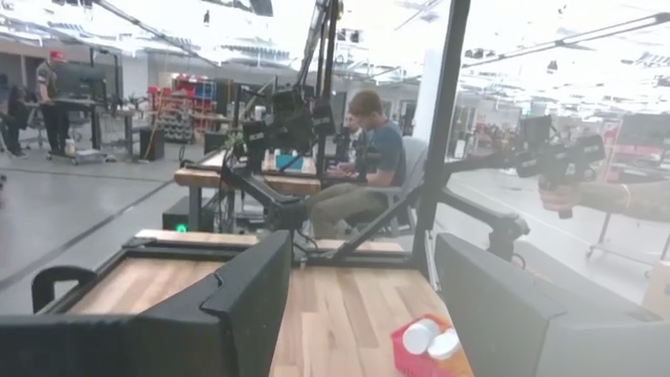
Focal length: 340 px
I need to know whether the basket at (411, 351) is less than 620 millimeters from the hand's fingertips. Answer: Yes
